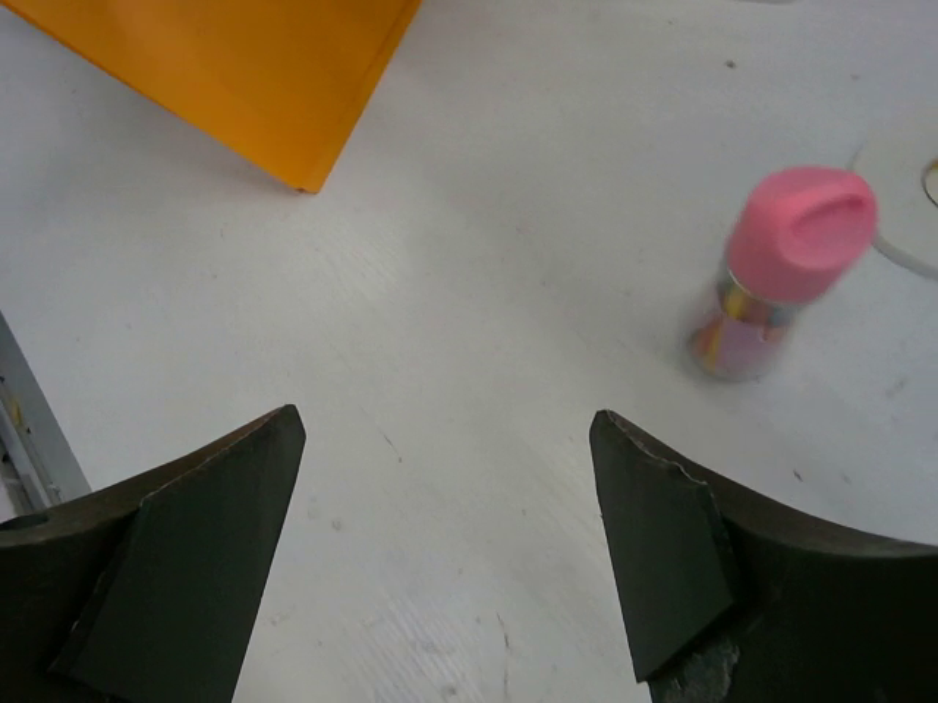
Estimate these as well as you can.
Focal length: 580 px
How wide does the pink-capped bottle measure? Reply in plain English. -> Best guess: 3.7 centimeters.
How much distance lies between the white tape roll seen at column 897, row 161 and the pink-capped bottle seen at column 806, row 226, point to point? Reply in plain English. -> It comes to 19.7 centimeters.
